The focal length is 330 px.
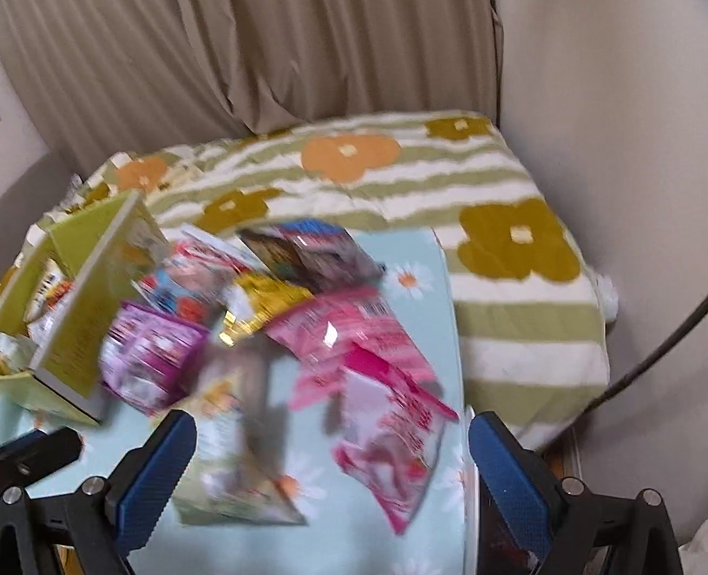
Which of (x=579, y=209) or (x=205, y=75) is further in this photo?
(x=205, y=75)

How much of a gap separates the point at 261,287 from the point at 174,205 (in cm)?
84.0

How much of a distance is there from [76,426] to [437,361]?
1.394 ft

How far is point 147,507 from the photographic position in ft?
0.200

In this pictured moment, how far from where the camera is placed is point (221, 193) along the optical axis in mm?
893

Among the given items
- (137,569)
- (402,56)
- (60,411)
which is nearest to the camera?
(137,569)

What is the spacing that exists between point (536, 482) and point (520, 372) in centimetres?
45.5

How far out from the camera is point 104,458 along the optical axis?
24.7 cm

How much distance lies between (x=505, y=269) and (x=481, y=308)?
0.320ft

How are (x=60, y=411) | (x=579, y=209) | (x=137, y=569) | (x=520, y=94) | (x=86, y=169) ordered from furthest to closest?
(x=86, y=169) → (x=520, y=94) → (x=579, y=209) → (x=60, y=411) → (x=137, y=569)

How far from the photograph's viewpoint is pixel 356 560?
17.5 cm

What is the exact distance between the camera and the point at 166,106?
113.1 centimetres

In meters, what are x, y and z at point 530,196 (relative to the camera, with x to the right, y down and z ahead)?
(0.398, -0.211, 0.654)

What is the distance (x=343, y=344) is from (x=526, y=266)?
1.500ft

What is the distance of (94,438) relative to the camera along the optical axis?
0.262m

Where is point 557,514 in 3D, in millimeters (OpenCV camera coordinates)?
(52, 53, 56)

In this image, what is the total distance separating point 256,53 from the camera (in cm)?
96.7

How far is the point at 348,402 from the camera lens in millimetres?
218

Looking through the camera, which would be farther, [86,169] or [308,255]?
[86,169]

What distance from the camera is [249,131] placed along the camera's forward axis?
4.129 feet

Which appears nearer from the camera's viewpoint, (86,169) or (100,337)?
(100,337)

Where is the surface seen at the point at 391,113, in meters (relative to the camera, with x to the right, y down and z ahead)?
(0.153, -0.679, 1.165)

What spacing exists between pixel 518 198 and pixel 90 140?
178.3cm
